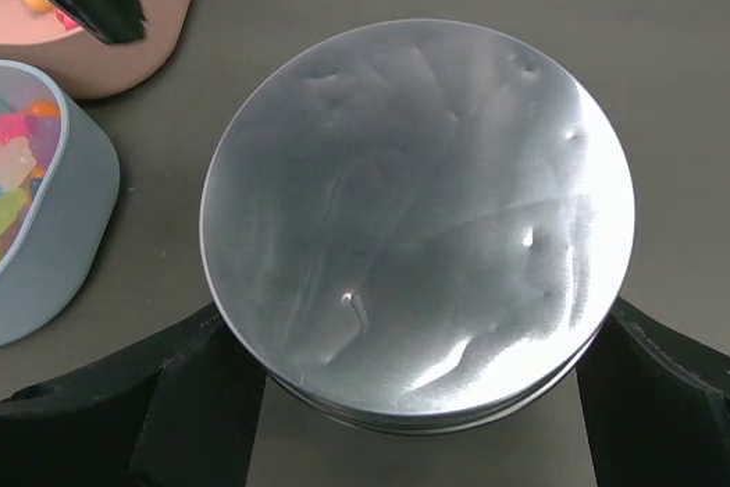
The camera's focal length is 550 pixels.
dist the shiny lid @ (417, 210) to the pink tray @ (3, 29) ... 27.0 cm
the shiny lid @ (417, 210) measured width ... 8.1 cm
